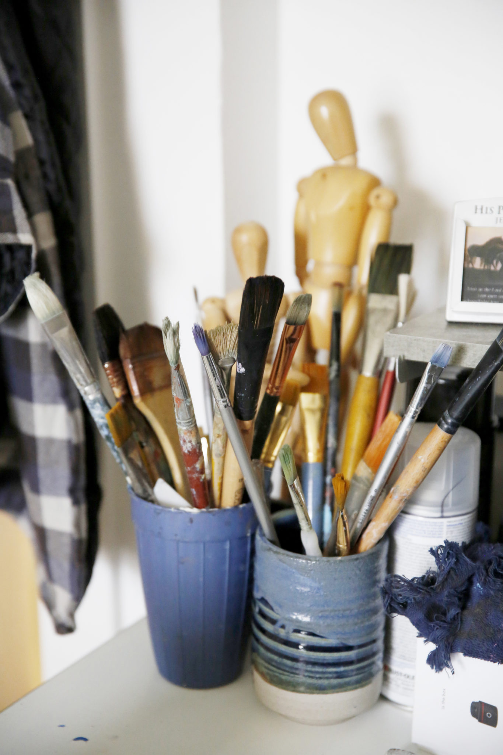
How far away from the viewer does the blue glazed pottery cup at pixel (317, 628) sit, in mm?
roughly 605 mm
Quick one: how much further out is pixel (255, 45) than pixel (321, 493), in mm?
roughly 148 mm
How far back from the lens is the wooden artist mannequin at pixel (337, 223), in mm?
roughly 713 mm
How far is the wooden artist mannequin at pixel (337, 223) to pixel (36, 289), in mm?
roughly 229 mm
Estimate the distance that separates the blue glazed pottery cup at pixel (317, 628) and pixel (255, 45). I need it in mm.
roughly 466 mm
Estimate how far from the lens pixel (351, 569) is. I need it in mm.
roughly 604 mm
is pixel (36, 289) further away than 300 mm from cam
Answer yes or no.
yes
